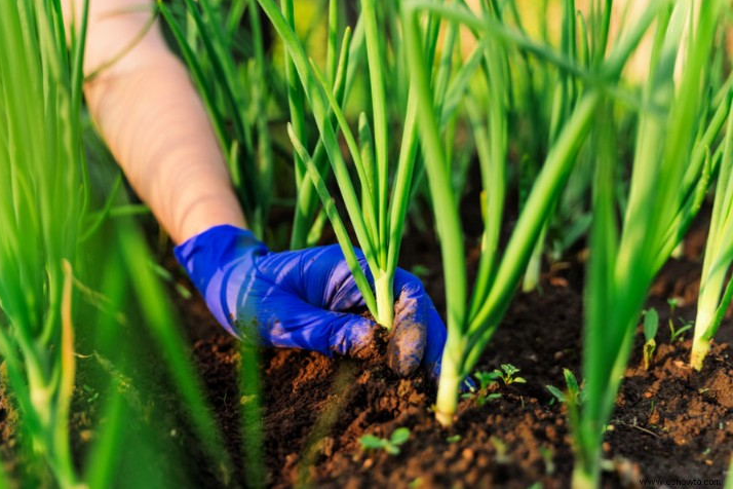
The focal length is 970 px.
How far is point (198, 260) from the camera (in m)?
0.689
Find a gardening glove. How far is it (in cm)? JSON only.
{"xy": [306, 299], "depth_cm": 64.4}
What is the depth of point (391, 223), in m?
0.561
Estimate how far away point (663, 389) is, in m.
0.608
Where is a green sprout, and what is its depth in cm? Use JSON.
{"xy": [650, 335], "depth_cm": 62.6}
